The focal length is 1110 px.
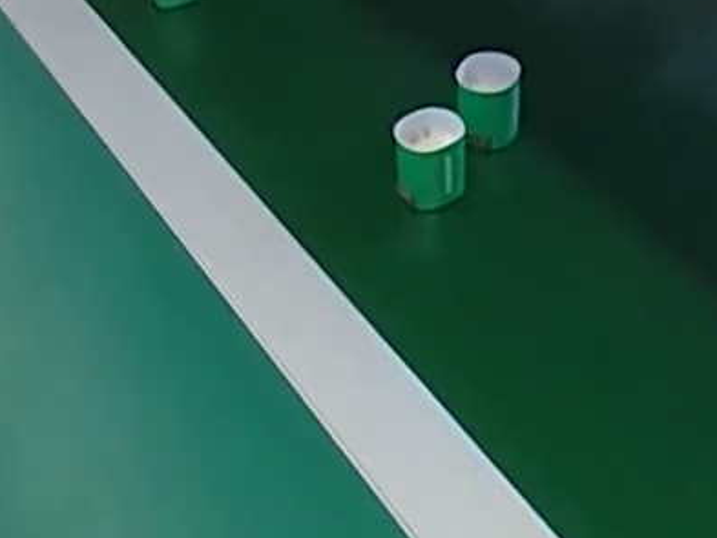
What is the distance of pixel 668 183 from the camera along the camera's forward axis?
533 millimetres

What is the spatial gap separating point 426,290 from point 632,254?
0.10 meters

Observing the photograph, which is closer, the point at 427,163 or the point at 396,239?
the point at 427,163

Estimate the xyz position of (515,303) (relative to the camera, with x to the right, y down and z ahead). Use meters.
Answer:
(0.075, 0.017, 0.533)

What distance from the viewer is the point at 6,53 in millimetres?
637

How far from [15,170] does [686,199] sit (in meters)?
0.42

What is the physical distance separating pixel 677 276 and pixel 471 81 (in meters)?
0.13

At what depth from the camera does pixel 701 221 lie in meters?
0.53

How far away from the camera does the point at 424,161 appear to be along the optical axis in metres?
0.49

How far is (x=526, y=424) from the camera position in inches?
20.58

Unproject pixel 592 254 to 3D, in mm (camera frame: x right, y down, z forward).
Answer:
(111, -7, 528)

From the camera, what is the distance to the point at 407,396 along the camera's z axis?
0.43 metres

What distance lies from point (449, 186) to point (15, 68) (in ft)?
0.95

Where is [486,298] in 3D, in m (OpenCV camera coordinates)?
(0.062, 0.014, 0.534)

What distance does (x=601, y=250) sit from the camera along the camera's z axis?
1.733 ft

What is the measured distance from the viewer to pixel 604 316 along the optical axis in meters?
0.52

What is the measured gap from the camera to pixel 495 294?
534mm

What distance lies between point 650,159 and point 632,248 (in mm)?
45

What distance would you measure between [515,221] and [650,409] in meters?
0.11
